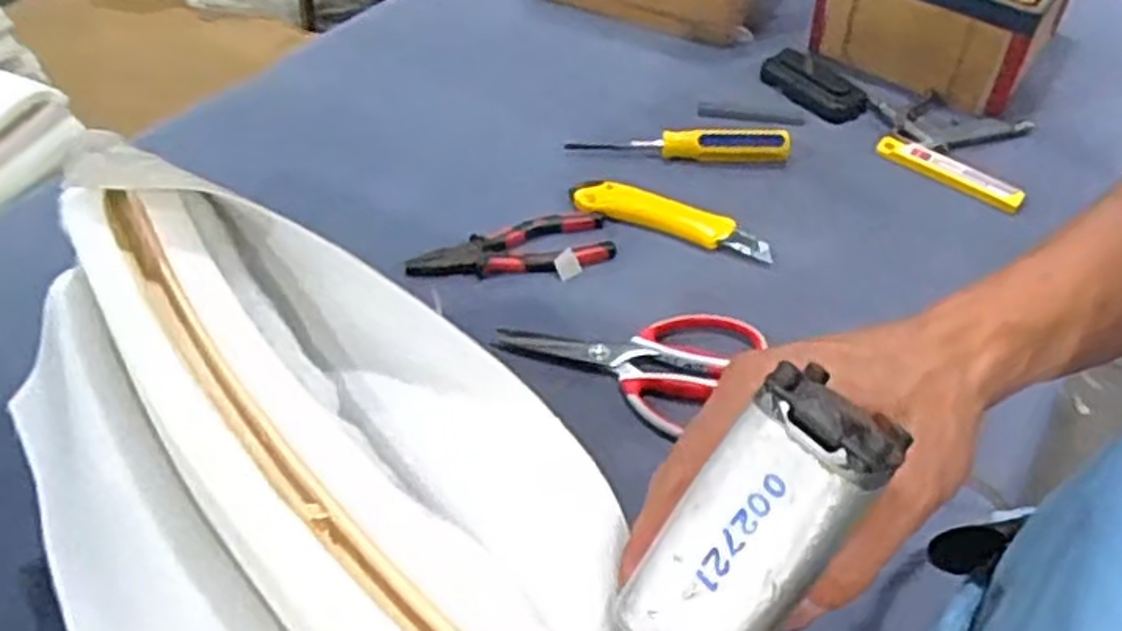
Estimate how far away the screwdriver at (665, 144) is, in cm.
81.8
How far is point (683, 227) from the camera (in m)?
0.753
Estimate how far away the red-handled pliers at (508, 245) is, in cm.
71.7
